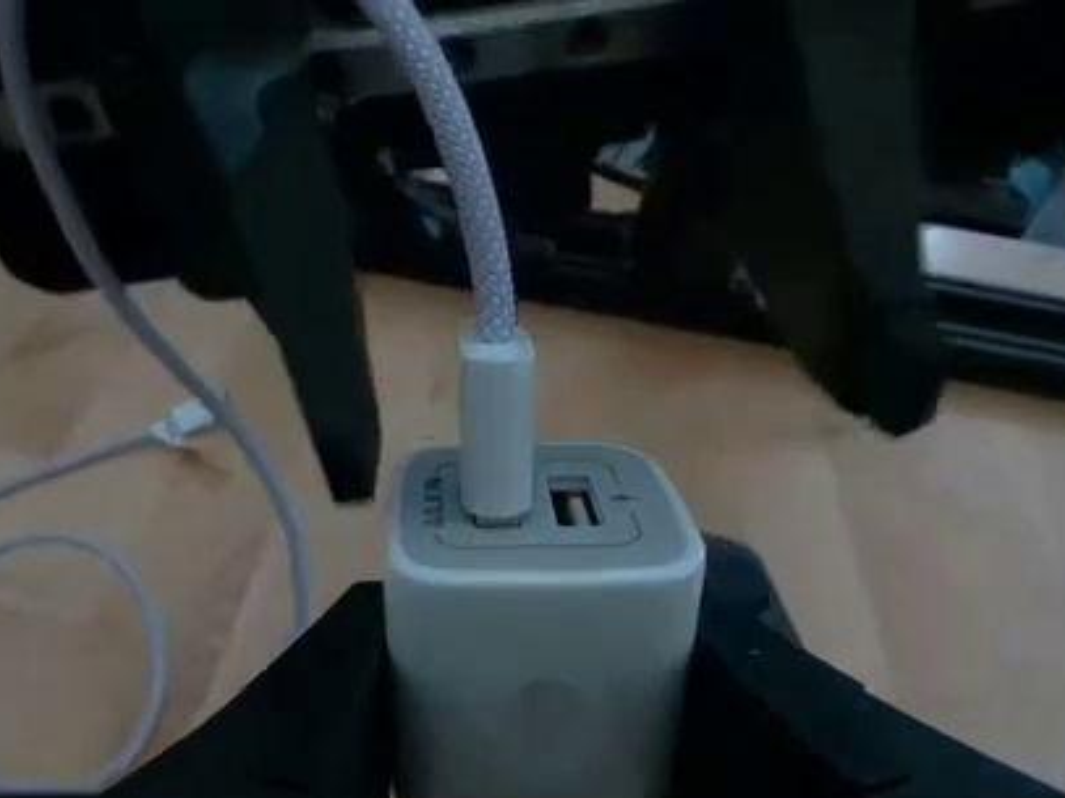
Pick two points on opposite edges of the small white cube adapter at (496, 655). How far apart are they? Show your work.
Real size ≈ 2.8 cm
Edges: (391, 655), (686, 655)
Size in pixels = 686 − 391 = 295 px
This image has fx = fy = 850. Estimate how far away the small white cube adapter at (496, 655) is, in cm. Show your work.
Depth = focal length × real size ÷ size in pixels = 850 × 2.8 ÷ 295 = 8.1 cm
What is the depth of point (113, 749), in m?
0.233
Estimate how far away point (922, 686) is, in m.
0.285
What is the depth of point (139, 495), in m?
0.301
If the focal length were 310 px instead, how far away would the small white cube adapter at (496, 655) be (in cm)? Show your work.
Depth = focal length × real size ÷ size in pixels = 310 × 2.8 ÷ 295 = 2.9 cm
